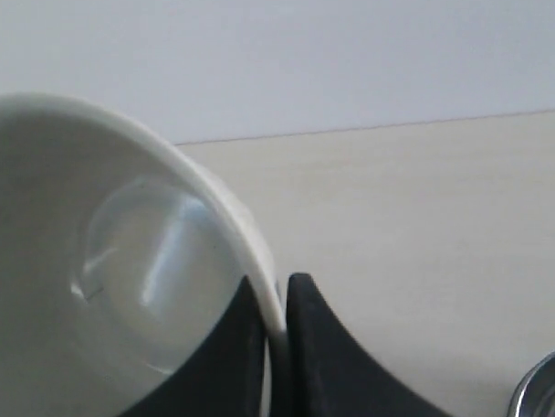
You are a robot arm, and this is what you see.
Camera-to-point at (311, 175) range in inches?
approximately 21.8 inches
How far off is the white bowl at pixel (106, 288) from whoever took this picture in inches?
approximately 6.8 inches
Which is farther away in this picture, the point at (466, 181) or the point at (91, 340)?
the point at (466, 181)
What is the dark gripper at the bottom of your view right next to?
The dark gripper is right next to the rim of a white, rounded, hollow container.
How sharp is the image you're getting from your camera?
Soft and somewhat blurry.
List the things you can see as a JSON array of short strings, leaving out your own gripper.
["white bowl-like container", "pale flat surface", "plain light wall or background", "partly visible round object with a dark rim"]
